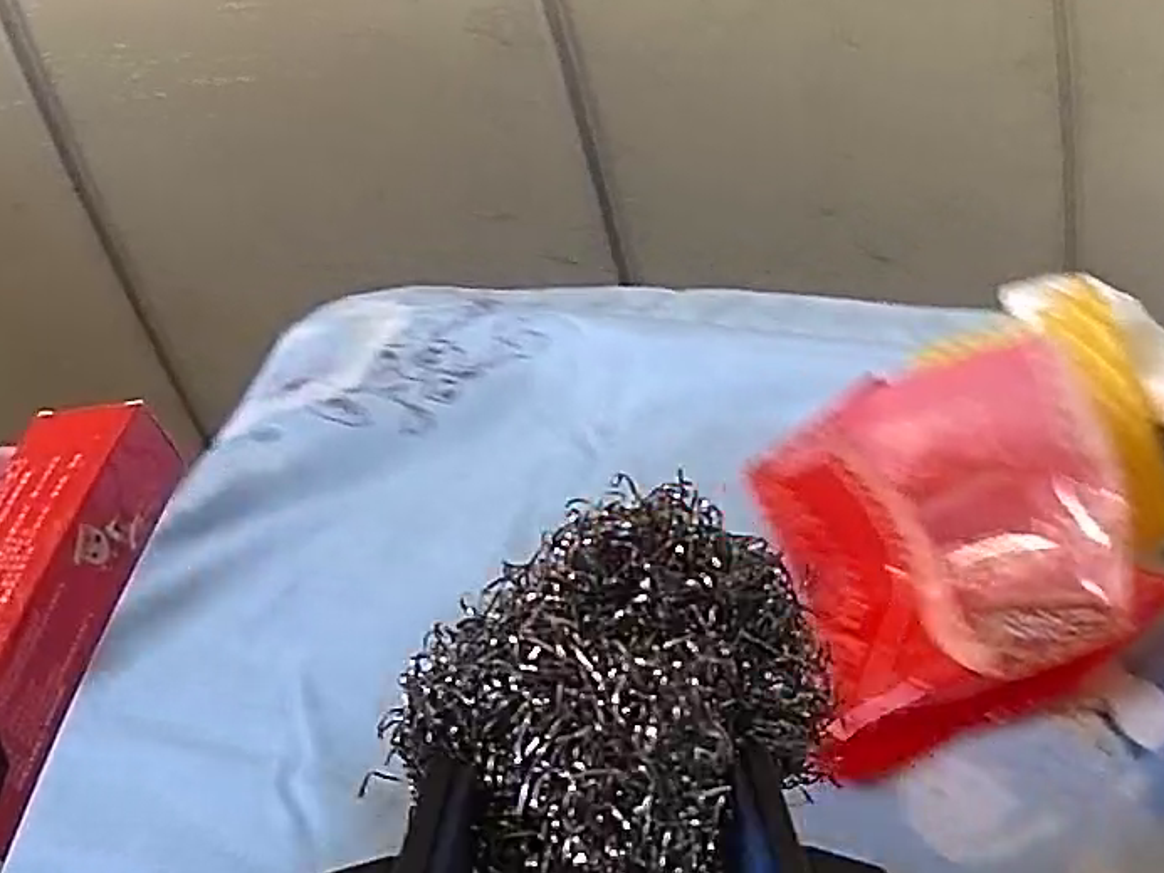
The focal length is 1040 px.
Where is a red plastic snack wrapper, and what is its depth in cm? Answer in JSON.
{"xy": [949, 519], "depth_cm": 22.2}
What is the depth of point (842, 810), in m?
0.218
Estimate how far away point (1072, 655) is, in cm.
20.3
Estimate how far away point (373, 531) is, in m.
0.332
